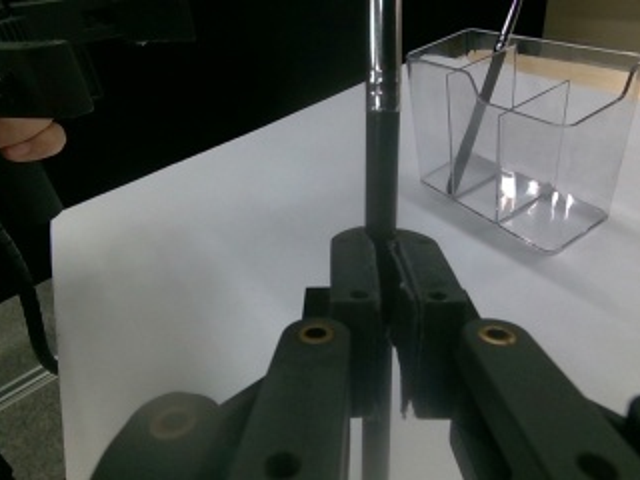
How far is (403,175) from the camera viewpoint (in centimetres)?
36.1

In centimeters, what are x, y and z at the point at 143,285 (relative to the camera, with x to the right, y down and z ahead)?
(-13.1, 3.3, 32.8)

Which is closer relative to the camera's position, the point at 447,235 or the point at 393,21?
the point at 393,21

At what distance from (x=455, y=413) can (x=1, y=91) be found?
0.163m

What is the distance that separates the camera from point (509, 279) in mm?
249

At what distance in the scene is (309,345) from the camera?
0.067m

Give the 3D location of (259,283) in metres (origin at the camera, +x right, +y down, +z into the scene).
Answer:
(-0.041, 0.029, 0.299)

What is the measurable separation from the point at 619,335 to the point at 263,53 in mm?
764

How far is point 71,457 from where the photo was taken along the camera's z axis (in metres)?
0.231

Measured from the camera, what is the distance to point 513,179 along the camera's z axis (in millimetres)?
250

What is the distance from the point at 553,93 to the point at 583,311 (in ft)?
0.422

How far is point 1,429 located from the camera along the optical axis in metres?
1.208

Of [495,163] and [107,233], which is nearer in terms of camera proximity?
[495,163]

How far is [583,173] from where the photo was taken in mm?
230

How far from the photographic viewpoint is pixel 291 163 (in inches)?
16.58

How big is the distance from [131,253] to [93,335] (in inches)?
3.36

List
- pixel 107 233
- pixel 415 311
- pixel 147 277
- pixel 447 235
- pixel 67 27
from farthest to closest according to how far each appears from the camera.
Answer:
pixel 107 233 > pixel 147 277 > pixel 447 235 > pixel 67 27 > pixel 415 311

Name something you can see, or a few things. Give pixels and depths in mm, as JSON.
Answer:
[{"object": "brush handle", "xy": [379, 151], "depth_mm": 84}, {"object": "organizer", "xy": [539, 151], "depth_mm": 223}]
